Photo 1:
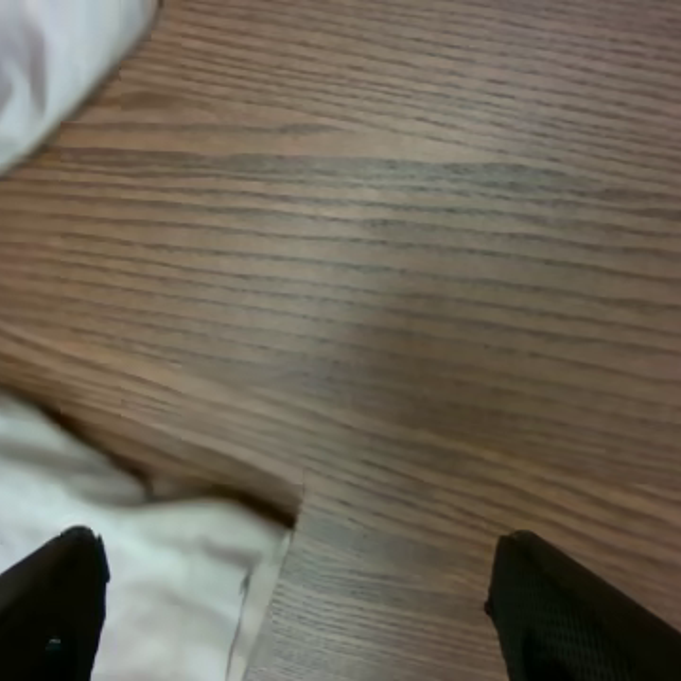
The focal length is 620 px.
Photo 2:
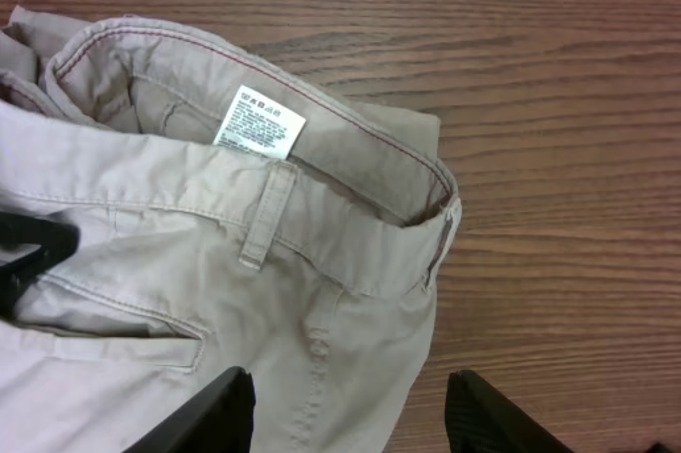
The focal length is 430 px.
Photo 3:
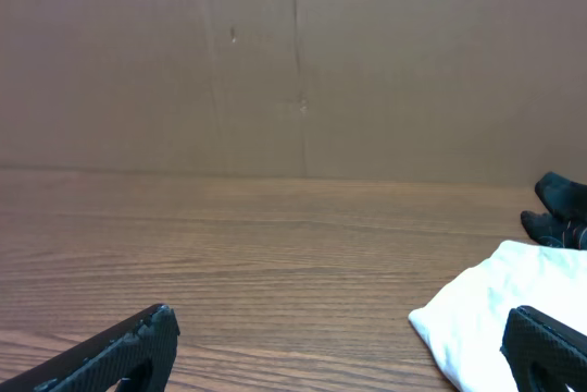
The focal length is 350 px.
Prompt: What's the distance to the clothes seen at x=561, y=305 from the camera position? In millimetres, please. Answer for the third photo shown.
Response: about 300 millimeters

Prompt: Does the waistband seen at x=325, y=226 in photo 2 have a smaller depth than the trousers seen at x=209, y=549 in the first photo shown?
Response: yes

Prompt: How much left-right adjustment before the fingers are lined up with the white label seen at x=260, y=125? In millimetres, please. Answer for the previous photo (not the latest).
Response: left by 49 millimeters

